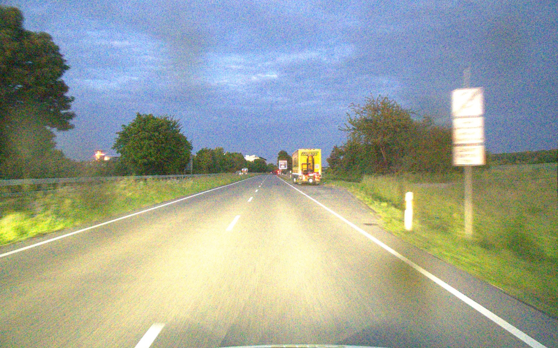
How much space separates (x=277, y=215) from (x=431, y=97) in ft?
24.3

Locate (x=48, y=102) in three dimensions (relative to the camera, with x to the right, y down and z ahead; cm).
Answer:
(-1711, -479, 3409)

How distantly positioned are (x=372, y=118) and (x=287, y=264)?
48.6 metres

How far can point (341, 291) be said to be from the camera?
6.16 m

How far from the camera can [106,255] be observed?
336 inches

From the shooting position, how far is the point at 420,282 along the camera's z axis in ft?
22.0

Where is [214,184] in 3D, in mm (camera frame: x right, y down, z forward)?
(-6808, 1228, 46528)

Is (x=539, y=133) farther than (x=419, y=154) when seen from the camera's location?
No

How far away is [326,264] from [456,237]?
465 centimetres

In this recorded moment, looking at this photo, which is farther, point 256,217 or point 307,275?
point 256,217

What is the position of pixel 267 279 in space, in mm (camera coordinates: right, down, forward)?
(-232, 1492, 6792)

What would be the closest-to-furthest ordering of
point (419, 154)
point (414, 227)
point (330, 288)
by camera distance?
point (330, 288), point (414, 227), point (419, 154)

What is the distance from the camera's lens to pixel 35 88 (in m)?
31.9

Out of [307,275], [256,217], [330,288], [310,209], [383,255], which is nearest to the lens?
[330,288]

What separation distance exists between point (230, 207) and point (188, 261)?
38.8 ft

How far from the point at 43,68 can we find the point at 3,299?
110 feet

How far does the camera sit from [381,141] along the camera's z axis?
52644mm

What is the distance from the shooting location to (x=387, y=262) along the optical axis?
8023 mm

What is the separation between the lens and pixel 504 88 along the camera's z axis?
10.5m

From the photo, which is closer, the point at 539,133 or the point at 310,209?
the point at 539,133

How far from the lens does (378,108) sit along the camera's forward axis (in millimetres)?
56220

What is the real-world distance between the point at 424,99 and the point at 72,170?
2997 inches

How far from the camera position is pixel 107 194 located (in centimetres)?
1862
